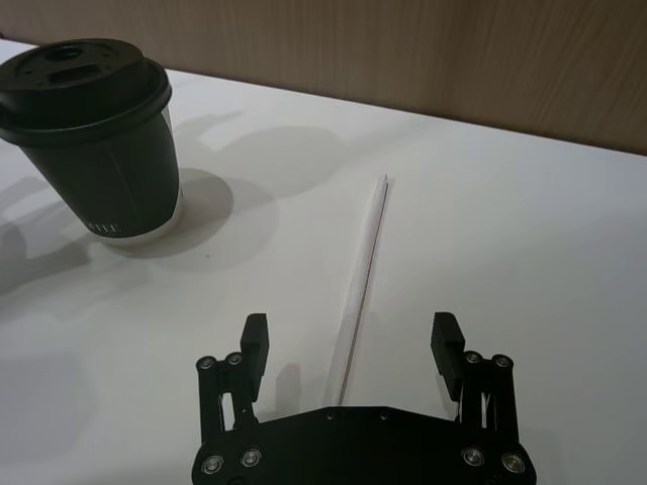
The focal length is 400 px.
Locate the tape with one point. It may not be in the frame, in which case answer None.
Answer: None
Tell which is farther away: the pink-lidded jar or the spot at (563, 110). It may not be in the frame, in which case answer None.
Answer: None
